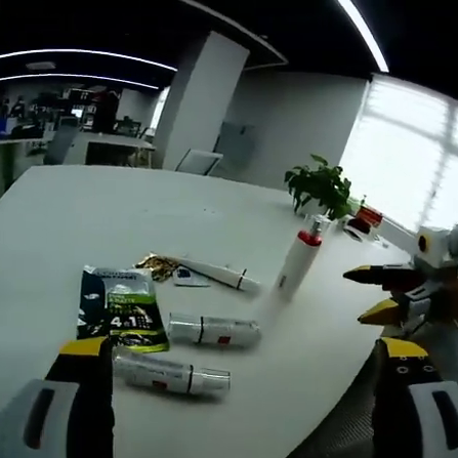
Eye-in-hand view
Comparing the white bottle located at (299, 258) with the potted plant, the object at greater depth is the potted plant.
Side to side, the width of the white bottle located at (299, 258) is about 0.047 meters.
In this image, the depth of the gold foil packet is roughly 0.367 meters.
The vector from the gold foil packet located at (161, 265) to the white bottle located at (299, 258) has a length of 0.246 meters.
